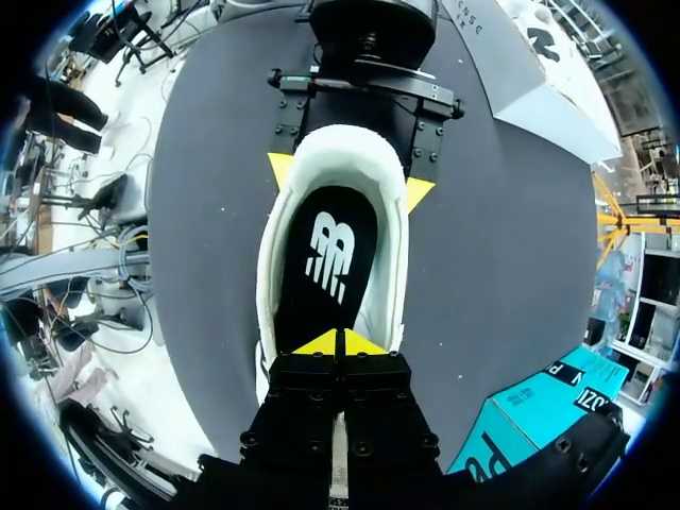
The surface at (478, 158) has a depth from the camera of 7.5 inches.
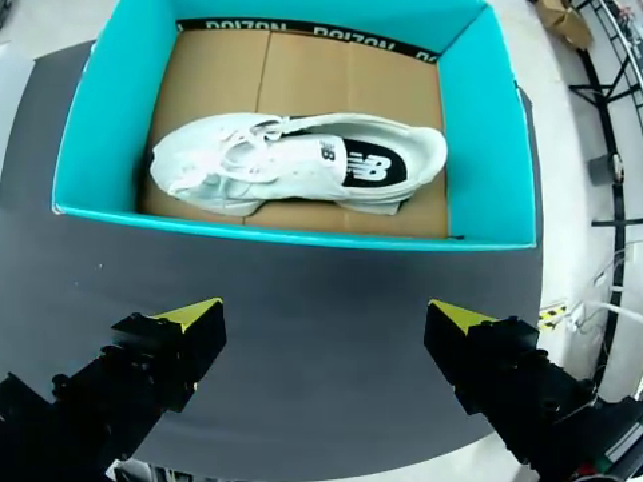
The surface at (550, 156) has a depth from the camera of 50.7 inches.
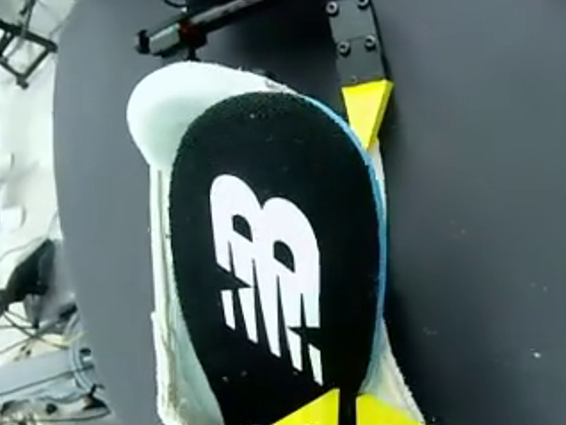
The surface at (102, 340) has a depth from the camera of 10.7 inches.
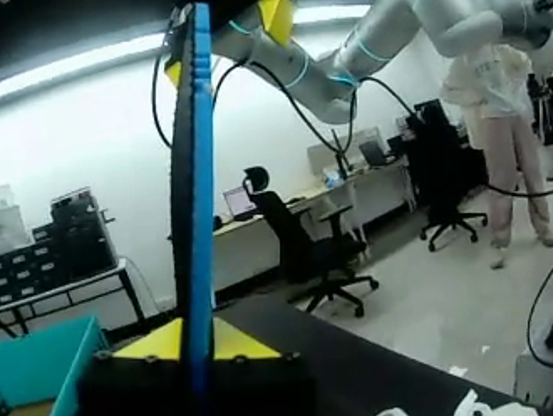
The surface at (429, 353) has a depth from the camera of 59.9 inches.
